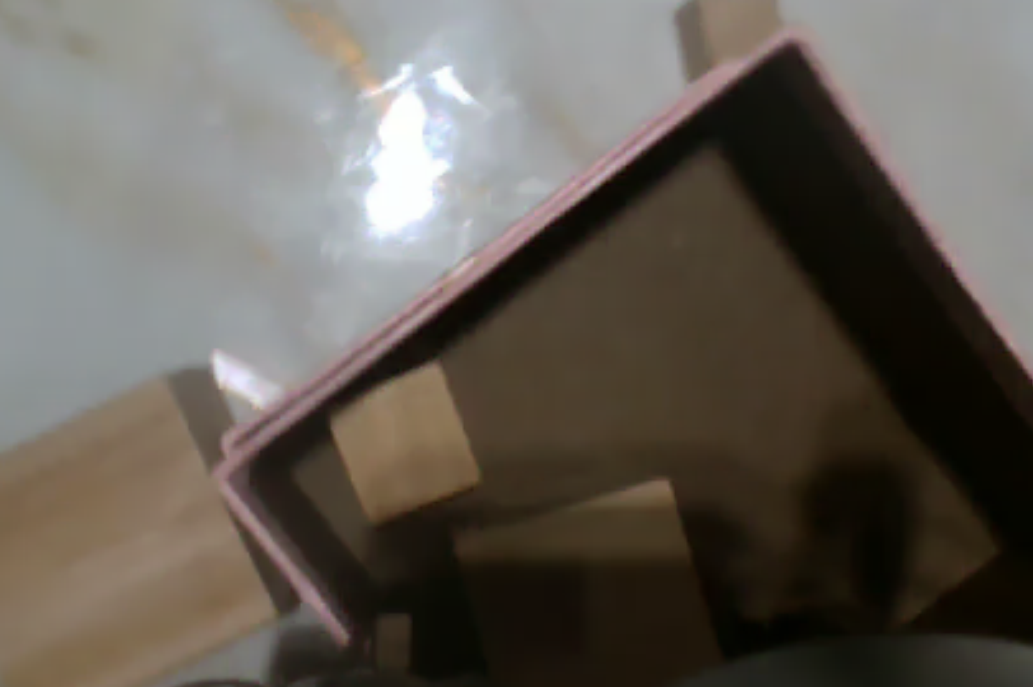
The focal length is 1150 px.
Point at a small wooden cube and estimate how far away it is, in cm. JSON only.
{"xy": [403, 438], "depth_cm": 26.6}
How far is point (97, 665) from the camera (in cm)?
25.1
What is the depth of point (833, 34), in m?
0.302
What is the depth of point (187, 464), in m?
0.249
